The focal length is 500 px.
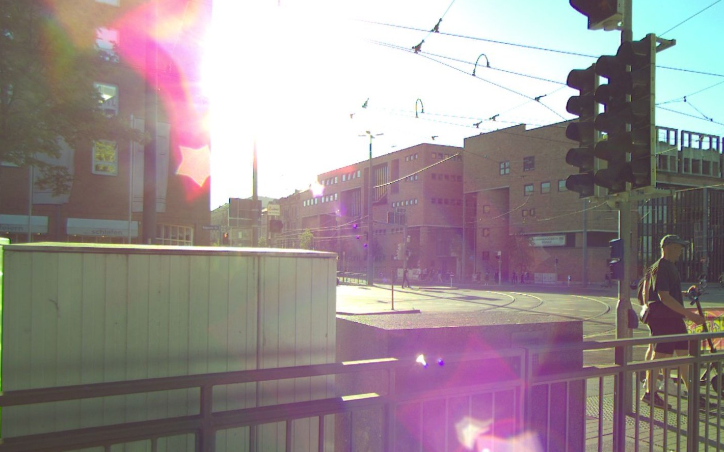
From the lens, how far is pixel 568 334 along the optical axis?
11.4m

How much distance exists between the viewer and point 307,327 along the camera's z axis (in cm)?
1253

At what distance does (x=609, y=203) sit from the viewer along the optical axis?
5.25m

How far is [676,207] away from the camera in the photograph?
64.3 m

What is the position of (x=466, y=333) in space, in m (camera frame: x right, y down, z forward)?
(2.44, 2.40, 11.40)

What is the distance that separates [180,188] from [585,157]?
82.7 feet

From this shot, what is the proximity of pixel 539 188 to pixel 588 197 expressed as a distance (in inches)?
2574

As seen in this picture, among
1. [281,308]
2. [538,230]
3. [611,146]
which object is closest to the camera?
[611,146]

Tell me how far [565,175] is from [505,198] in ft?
232

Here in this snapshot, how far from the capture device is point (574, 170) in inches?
211

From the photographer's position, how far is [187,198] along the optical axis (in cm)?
2757

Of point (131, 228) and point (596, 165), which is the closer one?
point (596, 165)

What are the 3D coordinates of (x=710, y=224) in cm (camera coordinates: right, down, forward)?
(4583, -18, 6478)

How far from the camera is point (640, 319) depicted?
541cm

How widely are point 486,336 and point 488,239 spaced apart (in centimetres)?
6417

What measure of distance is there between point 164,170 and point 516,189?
5584 cm

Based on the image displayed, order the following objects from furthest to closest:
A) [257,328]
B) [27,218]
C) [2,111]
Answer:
[27,218] > [2,111] > [257,328]

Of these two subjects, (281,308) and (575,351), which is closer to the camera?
(575,351)

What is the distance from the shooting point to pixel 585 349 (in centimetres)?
926

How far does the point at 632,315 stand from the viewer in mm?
5025

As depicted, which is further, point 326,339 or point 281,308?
point 281,308

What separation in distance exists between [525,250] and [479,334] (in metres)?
53.0

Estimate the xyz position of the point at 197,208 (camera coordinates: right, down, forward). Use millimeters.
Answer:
(-8932, -888, 27766)
